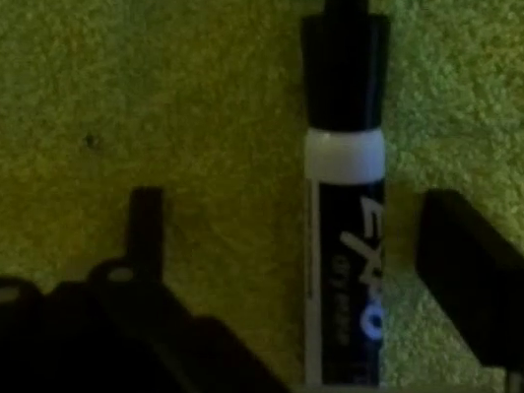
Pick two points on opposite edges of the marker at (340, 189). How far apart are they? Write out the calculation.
Physical size ≈ 1.5 cm
Opposite edges: (308, 189), (384, 189)
Apparent size = 384 - 308 = 76 px
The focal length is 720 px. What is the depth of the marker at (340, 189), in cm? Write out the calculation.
Distance from the camera = focal length · physical size / apparent size = 720 · 1.5 / 76 = 14.2 cm
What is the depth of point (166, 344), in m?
0.096
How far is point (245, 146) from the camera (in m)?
0.160
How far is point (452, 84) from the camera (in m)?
0.157
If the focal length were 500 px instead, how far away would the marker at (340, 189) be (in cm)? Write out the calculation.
Distance from the camera = focal length · physical size / apparent size = 500 · 1.5 / 76 = 9.9 cm
